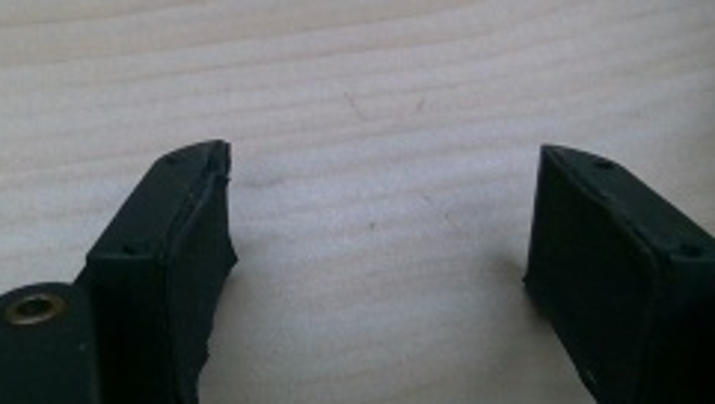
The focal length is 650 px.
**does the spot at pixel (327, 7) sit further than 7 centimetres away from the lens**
yep

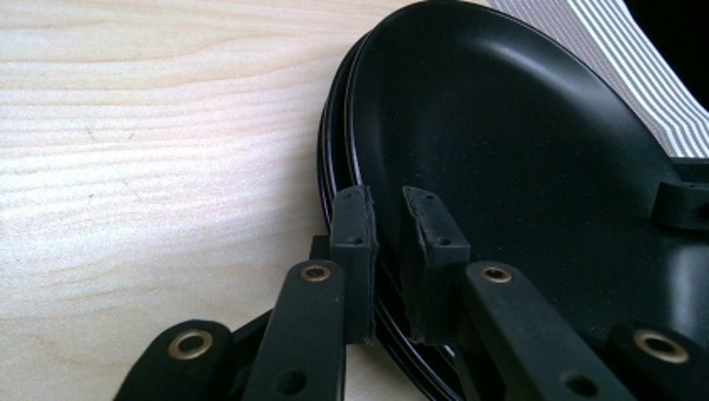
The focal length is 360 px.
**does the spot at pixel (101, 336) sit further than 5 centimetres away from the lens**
yep

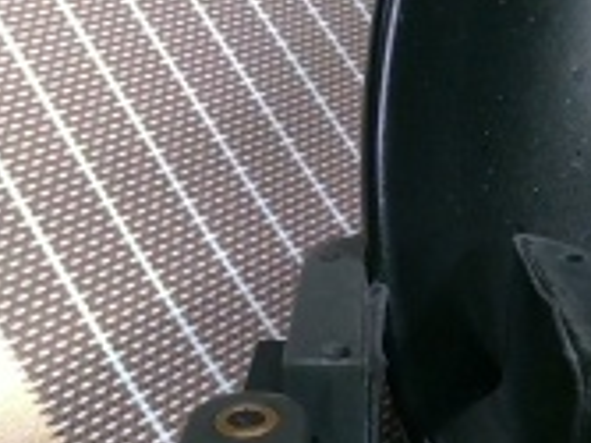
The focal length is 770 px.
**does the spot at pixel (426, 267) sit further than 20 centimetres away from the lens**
nope

